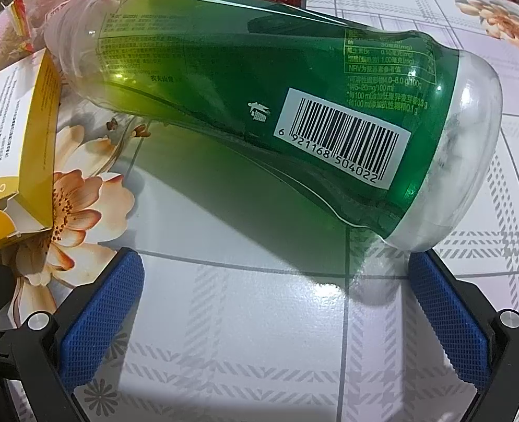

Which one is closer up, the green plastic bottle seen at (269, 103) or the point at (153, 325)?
the green plastic bottle seen at (269, 103)
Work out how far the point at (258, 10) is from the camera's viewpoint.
3.7 inches
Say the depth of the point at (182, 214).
5.5 inches
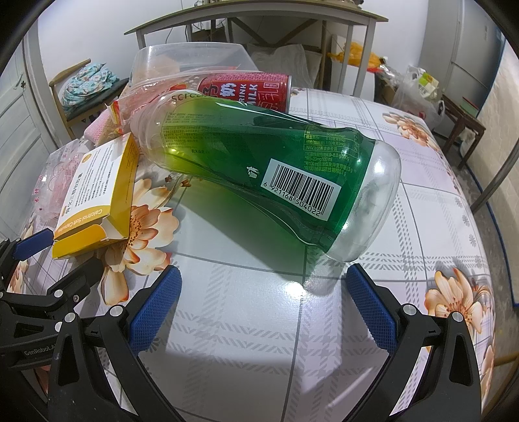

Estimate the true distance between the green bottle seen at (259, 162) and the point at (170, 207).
3.7 inches
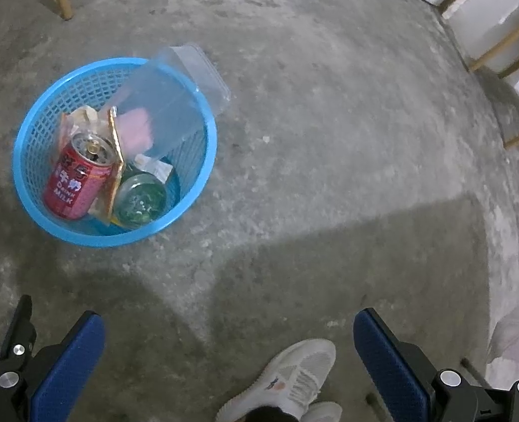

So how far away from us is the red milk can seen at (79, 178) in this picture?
11.0 inches
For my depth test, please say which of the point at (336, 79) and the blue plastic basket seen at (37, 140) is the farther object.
the point at (336, 79)
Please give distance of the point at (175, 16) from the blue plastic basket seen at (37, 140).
19.5 inches
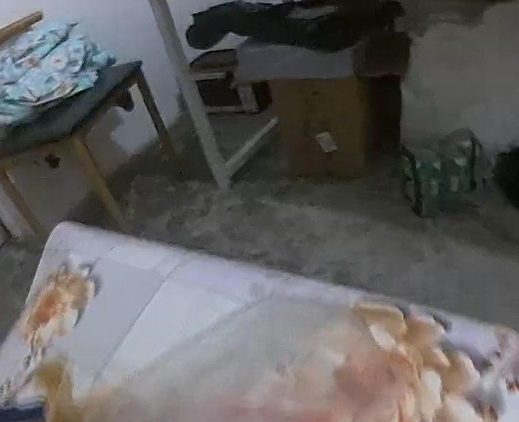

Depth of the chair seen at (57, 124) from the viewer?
41.9 inches
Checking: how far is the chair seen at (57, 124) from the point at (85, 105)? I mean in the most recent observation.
3.6 inches
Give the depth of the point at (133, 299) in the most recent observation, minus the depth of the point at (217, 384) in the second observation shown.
11.2 inches
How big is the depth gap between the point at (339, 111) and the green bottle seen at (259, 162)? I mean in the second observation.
5.4 inches
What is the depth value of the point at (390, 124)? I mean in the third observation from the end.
9.1 inches
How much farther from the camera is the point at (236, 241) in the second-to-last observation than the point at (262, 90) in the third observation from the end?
14.2 inches
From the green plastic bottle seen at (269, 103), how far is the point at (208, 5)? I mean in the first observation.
1.8 inches
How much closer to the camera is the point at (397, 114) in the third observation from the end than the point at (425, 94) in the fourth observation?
39.5 inches
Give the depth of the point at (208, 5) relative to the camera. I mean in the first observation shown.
3.9 inches
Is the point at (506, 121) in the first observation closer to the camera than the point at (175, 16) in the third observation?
yep
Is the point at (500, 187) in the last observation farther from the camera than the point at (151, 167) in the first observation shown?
yep
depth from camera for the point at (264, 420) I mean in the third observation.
14.1 inches
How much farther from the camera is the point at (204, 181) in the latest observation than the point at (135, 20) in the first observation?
51.5 inches
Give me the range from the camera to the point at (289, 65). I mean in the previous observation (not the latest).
25.8 inches
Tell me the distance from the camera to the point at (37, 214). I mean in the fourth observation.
53.8 inches
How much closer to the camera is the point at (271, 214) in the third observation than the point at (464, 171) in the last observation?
18.3 inches
